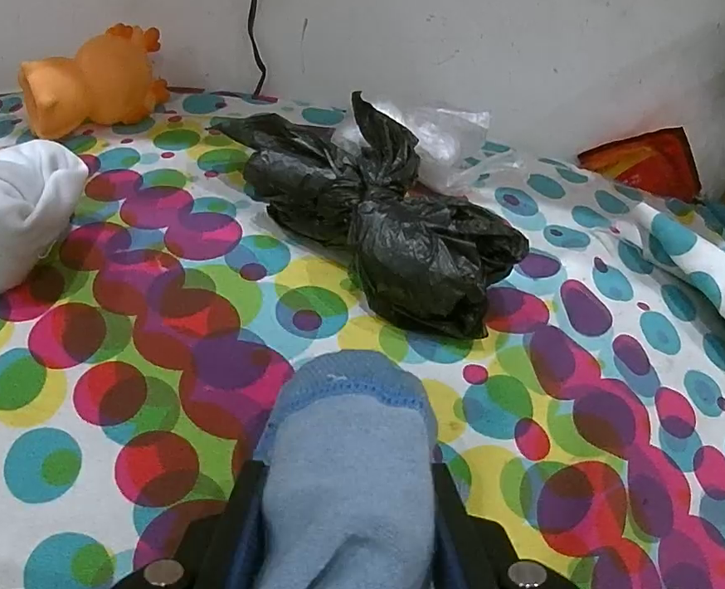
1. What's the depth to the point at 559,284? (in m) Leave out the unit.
0.207
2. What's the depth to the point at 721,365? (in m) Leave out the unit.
0.193
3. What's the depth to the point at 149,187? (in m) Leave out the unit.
0.212
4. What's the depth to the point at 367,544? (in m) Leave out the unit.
0.079
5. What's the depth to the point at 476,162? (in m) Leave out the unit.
0.236
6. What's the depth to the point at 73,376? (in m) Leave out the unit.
0.138
